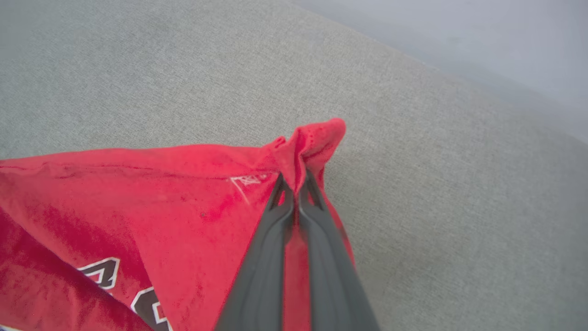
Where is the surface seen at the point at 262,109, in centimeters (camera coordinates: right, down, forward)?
(-3.4, -6.0, 24.9)

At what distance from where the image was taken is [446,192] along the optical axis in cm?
22.3

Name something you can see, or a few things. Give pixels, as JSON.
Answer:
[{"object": "hem", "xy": [313, 137]}]

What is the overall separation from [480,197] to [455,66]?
30.9 centimetres

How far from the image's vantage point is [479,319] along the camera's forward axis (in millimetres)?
195

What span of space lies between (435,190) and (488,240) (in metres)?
0.07

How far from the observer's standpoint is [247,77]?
26.1 centimetres

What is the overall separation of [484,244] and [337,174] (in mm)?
156

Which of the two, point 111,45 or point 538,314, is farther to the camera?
point 111,45

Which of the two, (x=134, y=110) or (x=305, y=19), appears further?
(x=305, y=19)

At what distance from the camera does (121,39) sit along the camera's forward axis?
28.0 centimetres

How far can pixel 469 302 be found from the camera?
0.651ft

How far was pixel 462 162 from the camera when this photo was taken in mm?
232

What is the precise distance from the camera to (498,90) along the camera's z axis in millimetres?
404

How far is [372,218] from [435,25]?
1.187ft

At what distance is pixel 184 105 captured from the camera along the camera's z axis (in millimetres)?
251

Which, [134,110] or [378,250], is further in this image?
[134,110]

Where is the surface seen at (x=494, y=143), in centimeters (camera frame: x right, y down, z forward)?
(22.3, -2.3, 24.1)
